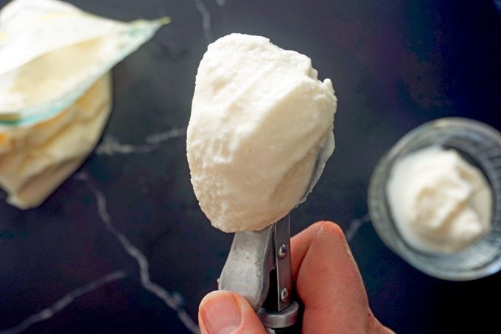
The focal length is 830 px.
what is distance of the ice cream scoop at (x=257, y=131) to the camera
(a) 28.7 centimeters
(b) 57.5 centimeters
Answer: a
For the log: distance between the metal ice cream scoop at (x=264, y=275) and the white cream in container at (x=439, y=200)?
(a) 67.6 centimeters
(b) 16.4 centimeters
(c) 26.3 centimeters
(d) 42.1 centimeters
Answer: b
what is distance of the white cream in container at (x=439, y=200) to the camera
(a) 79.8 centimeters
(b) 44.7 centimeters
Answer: b
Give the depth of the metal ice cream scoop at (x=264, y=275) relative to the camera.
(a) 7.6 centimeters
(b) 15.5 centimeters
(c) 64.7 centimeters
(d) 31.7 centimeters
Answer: d
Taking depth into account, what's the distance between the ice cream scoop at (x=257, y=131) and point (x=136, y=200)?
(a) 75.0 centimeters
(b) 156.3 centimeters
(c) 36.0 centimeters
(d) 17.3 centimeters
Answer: d
